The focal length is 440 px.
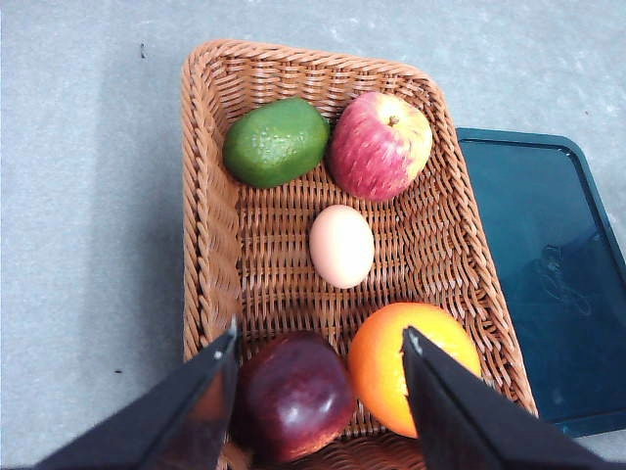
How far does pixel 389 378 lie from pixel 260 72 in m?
0.229

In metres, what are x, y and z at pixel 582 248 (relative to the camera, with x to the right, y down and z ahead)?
(0.237, 0.013, 0.413)

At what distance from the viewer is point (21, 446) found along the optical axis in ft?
0.788

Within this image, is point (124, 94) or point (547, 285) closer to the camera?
point (124, 94)

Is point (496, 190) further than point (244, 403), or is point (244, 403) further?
point (496, 190)

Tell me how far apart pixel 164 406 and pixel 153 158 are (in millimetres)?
280

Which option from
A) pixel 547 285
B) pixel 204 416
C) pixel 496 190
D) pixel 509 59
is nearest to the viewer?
pixel 204 416

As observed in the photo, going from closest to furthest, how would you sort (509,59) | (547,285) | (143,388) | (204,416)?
(204,416)
(143,388)
(547,285)
(509,59)

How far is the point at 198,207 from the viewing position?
256 mm

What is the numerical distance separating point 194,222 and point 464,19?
0.422 metres

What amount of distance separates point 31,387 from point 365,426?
0.652 feet

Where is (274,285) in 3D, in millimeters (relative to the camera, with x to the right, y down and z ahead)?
(-35, 35, 306)

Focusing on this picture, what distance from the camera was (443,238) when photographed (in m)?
0.323

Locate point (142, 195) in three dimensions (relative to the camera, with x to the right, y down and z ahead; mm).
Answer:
(-131, -28, 318)

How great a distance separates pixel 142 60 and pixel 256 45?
0.361 ft

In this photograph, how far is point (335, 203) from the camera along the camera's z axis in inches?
13.71

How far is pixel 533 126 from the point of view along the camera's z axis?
0.467 m

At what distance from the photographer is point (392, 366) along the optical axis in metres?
0.248

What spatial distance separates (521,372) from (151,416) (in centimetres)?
25.0

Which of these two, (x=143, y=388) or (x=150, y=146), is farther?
(x=150, y=146)

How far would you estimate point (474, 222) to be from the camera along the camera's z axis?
0.311 metres

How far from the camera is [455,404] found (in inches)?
3.44

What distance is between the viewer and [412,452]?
0.262 metres
